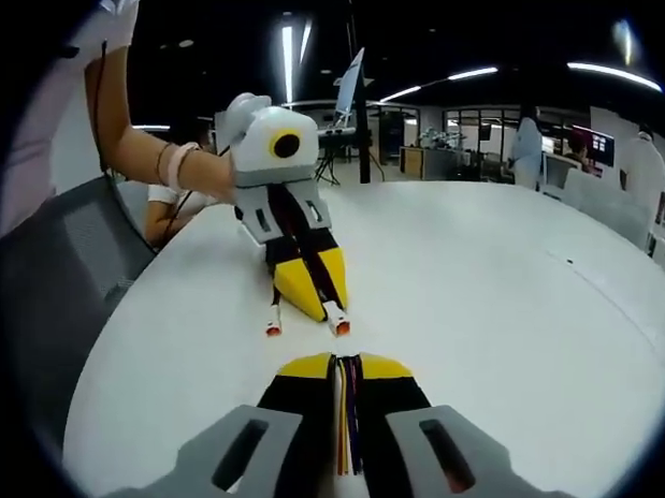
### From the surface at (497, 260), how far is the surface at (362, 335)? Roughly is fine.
8 in.

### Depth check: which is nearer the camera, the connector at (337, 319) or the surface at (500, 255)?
The connector at (337, 319).

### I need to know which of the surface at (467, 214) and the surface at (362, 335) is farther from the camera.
The surface at (467, 214).

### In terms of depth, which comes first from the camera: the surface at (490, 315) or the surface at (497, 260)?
The surface at (490, 315).

